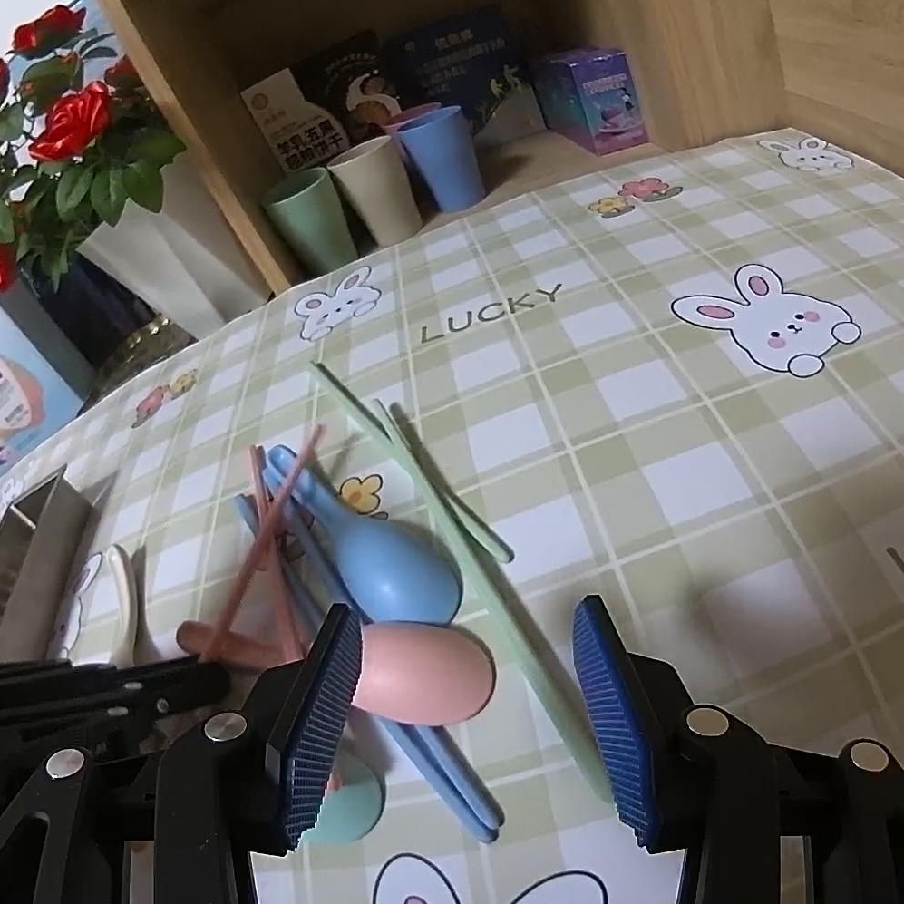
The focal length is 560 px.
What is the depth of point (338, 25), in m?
0.545
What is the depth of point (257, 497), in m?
0.288
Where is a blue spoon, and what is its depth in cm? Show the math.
Position in the image: (399, 579)
Edge pixels: (349, 591), (391, 523)
Span in pixels = √((391 - 349)² + (591 - 523)²) = 80 px
Actual span ≈ 3.2 cm
Depth = focal length × actual span / span in pixels = 560 × 3.2 / 80 = 22.4 cm
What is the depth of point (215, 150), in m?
0.389
